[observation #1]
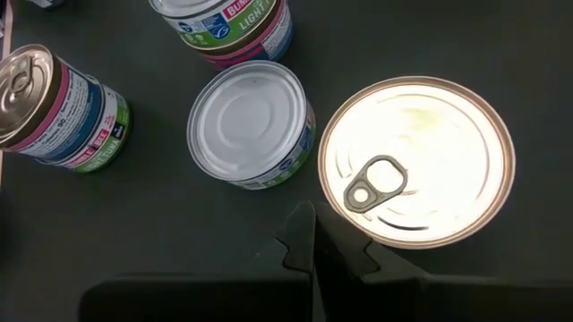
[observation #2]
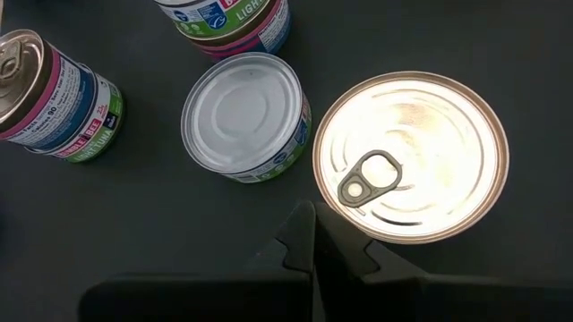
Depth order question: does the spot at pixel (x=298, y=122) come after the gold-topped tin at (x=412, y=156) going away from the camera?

yes

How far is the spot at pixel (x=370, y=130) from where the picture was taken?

14.6 cm

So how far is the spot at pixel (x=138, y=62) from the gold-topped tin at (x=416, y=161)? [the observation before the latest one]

28.4 cm

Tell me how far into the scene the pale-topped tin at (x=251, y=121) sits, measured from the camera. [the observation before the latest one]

18.5 cm

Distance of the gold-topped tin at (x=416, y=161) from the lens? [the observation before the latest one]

13.7 cm

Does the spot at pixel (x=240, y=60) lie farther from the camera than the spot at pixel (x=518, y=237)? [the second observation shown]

yes

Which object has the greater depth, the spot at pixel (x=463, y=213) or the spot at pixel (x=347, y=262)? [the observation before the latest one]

the spot at pixel (x=463, y=213)

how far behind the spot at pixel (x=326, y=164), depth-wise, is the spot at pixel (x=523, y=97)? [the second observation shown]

2.3 cm

